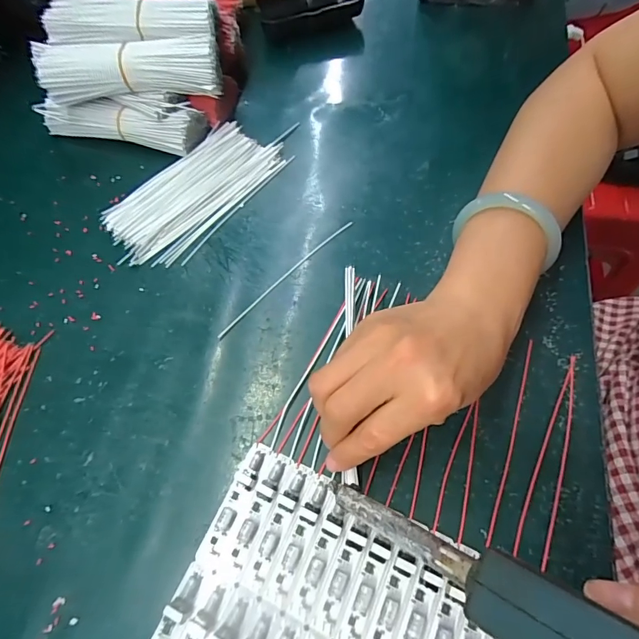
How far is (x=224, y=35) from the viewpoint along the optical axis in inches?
15.24

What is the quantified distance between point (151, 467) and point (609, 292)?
0.795m

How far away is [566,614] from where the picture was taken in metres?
0.133

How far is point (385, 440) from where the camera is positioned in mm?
219

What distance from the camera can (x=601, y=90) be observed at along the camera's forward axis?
10.81 inches

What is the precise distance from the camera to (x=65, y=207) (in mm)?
368

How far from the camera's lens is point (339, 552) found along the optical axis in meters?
0.241

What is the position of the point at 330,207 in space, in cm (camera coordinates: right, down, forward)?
(1.0, -9.5, 34.9)

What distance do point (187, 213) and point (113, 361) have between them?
0.138m

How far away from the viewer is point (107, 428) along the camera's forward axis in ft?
0.924

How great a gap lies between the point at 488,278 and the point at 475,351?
5.4 centimetres

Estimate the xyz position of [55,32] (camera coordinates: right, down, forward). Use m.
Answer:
(-0.235, -0.256, 0.368)

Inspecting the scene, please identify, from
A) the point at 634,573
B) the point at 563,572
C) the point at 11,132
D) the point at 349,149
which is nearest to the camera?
the point at 563,572

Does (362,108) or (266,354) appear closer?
(266,354)

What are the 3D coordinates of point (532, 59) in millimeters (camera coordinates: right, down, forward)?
(262, -320, 509)

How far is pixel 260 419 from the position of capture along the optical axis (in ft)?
0.913

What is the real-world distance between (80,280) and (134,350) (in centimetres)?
8.3

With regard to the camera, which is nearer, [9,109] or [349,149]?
[349,149]

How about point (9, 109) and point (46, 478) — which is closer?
point (46, 478)

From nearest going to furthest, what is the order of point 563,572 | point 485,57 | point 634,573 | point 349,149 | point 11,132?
point 563,572
point 634,573
point 349,149
point 11,132
point 485,57

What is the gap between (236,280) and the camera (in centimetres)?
32.6

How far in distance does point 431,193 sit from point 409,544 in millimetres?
269

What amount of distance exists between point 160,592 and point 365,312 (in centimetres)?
22.0
